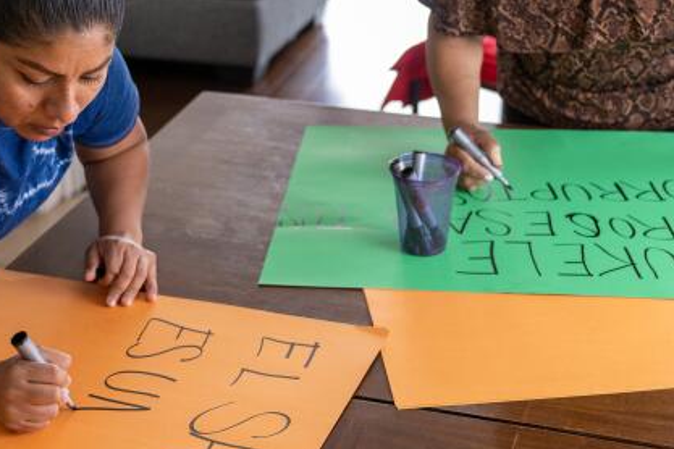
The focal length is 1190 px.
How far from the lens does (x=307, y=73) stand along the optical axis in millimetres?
4396

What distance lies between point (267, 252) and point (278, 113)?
1.43ft

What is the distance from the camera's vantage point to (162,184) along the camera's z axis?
1.56 m

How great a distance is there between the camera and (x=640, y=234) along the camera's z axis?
1.41 metres

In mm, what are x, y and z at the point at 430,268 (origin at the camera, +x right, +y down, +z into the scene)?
(107, 51, 1355)

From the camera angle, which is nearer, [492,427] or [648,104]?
[492,427]

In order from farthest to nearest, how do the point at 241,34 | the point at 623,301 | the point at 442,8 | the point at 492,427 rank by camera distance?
the point at 241,34
the point at 442,8
the point at 623,301
the point at 492,427

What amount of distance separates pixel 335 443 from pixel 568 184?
61 centimetres

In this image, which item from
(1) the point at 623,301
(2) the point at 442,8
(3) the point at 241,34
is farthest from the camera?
(3) the point at 241,34

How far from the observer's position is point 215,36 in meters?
4.24

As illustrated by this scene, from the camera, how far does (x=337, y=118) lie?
1.77 meters

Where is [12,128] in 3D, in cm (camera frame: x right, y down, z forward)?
(-34, -10, 126)

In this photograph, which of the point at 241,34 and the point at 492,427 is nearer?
the point at 492,427

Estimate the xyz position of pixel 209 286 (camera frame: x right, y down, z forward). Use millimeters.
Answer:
(-141, 69, 1325)

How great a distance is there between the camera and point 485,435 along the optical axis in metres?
1.07

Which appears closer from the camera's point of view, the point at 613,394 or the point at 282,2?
the point at 613,394

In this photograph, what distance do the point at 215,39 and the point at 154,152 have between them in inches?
104

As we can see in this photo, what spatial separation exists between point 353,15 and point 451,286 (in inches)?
152

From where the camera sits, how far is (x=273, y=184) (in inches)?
61.6

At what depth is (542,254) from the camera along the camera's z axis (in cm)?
137

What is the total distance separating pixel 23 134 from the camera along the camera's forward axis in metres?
1.26

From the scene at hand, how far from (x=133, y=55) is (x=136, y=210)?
3.12 m

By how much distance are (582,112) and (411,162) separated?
424 millimetres
